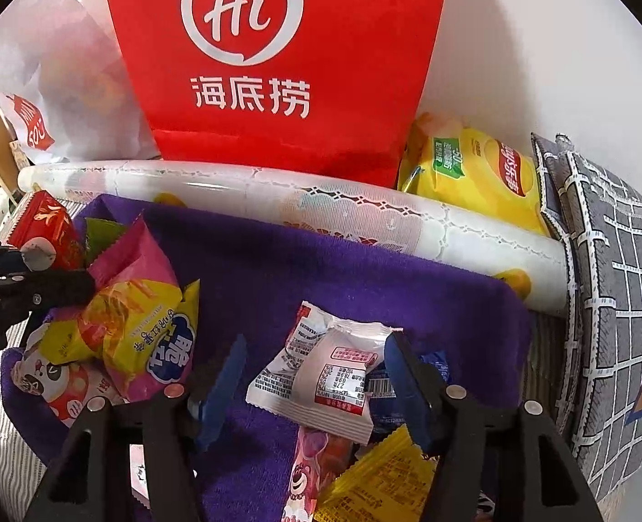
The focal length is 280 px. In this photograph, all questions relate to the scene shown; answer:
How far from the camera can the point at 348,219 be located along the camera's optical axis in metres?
0.16

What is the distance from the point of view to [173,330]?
12.8 cm

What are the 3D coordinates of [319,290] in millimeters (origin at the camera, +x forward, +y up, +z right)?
(176, -19, -1)

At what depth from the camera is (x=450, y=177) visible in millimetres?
191

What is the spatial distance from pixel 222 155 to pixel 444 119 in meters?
0.21

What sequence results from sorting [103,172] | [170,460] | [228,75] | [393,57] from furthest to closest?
[103,172] → [228,75] → [393,57] → [170,460]

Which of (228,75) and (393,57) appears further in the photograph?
(228,75)

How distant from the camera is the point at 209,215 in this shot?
174 mm

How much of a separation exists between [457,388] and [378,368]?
76 millimetres

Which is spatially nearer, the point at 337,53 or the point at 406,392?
the point at 406,392

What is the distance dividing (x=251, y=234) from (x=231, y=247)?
0.063 feet

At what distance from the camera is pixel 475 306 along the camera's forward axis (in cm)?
15.3

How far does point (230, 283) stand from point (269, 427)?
95 mm

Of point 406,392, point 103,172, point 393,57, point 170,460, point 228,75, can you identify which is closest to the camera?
point 170,460

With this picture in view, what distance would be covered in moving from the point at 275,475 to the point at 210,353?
0.273 feet

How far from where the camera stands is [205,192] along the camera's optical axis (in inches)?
6.72

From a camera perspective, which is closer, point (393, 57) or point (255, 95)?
point (393, 57)

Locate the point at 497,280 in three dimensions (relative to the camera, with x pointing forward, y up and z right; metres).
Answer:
(0.155, -0.012, 0.114)

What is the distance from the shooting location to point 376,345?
0.14m

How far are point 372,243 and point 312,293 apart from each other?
0.05m

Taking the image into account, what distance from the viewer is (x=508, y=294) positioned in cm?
15.0

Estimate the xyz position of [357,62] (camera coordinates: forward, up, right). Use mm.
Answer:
(125, 109, 20)

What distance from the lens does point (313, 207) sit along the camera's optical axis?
16.4cm
